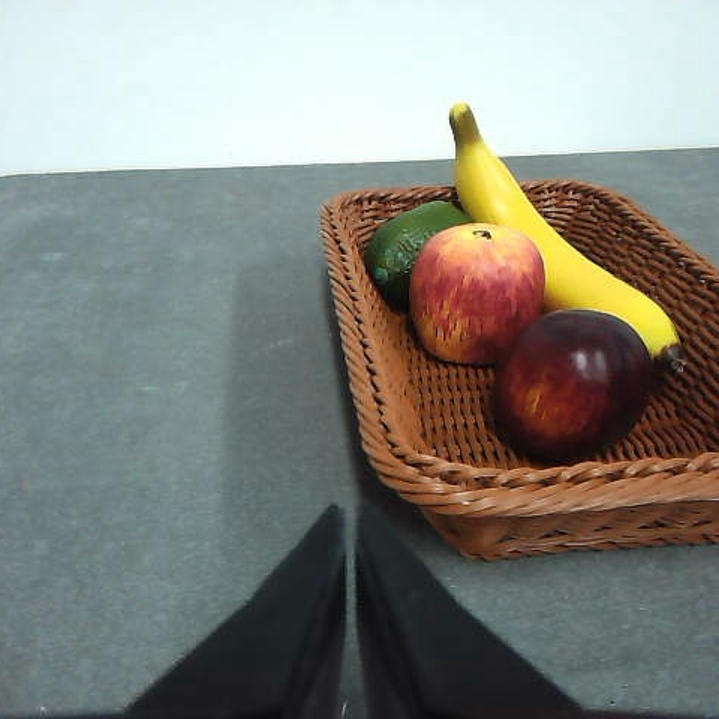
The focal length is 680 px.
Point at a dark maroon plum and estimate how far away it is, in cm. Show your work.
Position in the image: (572, 384)
Opposite edges: (529, 455), (614, 318)
Apparent span = sqrt((614 - 529)^2 + (455 - 318)^2) = 161 px
Actual span: about 6.8 cm
Distance from the camera = focal length * actual span / apparent span = 680 * 6.8 / 161 = 28.7 cm
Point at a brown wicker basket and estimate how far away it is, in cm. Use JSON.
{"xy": [565, 486], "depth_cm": 21.5}
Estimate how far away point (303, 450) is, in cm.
32.4
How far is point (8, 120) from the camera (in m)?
0.66
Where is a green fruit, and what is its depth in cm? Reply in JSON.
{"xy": [403, 244], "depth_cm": 39.2}
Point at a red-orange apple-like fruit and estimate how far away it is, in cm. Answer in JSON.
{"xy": [475, 292], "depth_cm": 32.9}
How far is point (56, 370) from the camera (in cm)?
38.3
